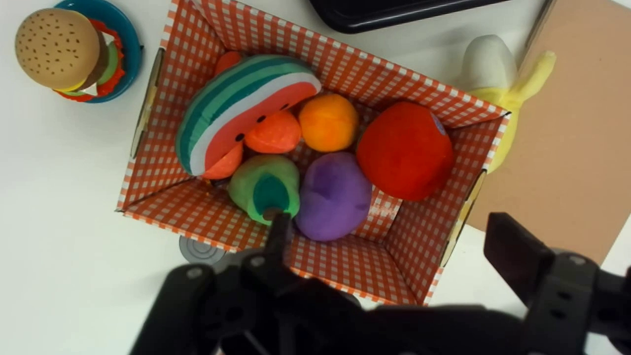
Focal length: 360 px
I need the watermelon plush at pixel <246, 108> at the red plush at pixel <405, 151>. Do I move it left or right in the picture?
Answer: right
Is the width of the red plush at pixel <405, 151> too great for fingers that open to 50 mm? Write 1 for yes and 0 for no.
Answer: 1
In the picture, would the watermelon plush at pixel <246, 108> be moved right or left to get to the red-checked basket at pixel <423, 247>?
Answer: right
